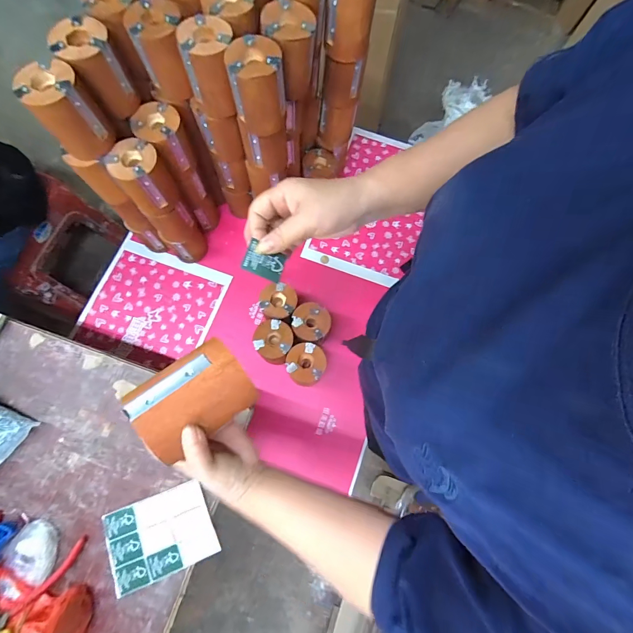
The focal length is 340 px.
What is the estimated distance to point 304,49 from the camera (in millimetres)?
496

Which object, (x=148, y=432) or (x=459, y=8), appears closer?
(x=148, y=432)

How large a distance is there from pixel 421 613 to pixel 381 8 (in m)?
1.195

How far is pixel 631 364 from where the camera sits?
0.392 feet

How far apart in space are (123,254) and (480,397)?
864 mm

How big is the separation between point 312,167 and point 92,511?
0.755 meters

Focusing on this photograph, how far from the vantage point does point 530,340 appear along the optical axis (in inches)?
6.18

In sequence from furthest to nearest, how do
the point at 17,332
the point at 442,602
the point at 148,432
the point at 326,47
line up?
the point at 326,47 > the point at 17,332 > the point at 148,432 > the point at 442,602

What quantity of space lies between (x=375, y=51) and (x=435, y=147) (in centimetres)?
94.7

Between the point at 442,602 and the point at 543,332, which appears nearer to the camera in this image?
the point at 543,332

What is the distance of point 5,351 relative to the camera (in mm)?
517

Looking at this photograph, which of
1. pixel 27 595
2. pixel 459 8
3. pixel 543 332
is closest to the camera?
pixel 543 332

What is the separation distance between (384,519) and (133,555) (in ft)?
1.222

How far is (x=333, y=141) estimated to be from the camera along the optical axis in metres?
0.774

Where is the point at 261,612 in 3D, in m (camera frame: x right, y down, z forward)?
(-0.168, 0.904, 1.029)

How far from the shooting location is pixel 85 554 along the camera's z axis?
0.458 m

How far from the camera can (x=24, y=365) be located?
0.515m

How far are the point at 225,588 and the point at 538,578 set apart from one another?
1216mm

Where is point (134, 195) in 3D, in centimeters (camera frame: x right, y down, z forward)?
(-30.8, -20.4, 57.0)

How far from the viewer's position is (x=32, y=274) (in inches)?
34.19

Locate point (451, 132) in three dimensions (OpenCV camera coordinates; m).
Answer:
(0.120, -0.165, 0.301)

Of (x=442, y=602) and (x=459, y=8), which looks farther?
(x=459, y=8)

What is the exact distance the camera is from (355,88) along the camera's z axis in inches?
26.17
